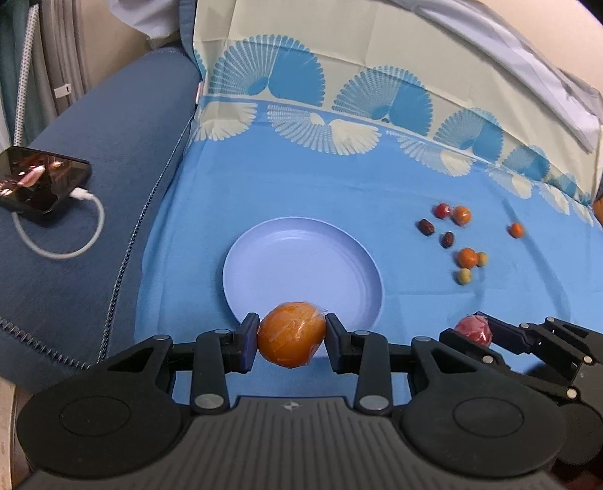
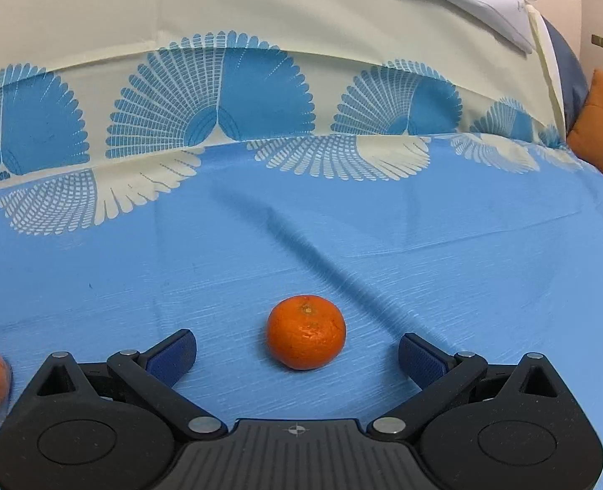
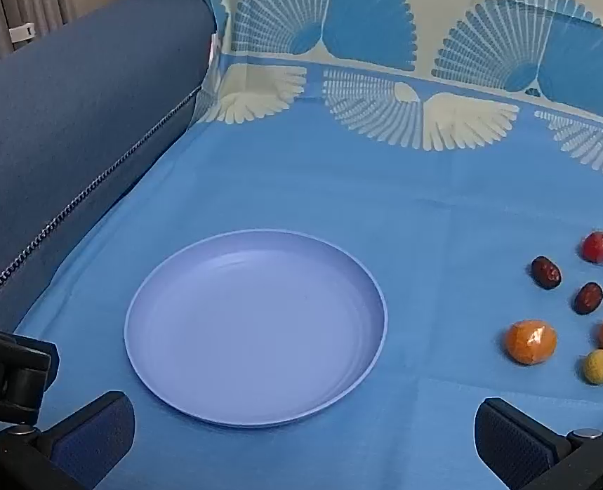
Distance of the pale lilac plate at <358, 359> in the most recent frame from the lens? 36.9cm
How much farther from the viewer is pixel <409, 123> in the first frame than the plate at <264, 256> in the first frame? 27.1cm
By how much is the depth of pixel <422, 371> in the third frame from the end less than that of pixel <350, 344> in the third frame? 30.9cm
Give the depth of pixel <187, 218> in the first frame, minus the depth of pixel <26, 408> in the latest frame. 25.2cm
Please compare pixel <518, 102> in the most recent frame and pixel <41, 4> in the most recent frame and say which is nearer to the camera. Pixel <518, 102> in the most recent frame
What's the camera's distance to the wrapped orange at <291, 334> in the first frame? 12.6cm
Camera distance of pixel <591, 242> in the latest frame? 44.9cm
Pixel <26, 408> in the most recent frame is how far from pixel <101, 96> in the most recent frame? 44.7cm
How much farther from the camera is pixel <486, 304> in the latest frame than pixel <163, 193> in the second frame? 15.2cm
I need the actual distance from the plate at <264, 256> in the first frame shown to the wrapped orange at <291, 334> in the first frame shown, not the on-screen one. 24.0cm
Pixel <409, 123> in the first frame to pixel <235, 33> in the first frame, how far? 48.1cm
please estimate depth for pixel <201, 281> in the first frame 32.6cm
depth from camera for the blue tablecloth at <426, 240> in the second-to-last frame 21.8cm
